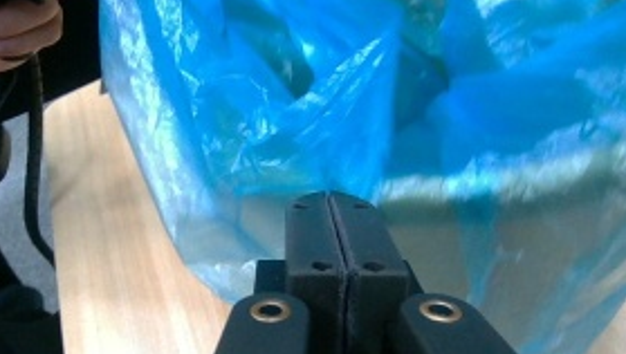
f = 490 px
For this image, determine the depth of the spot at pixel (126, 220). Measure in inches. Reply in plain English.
Approximately 15.8 inches.

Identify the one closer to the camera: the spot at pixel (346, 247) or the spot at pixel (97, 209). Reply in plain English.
The spot at pixel (346, 247) is nearer the lens.

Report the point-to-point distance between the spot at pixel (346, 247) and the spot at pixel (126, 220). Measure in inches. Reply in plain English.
Around 14.0 inches.

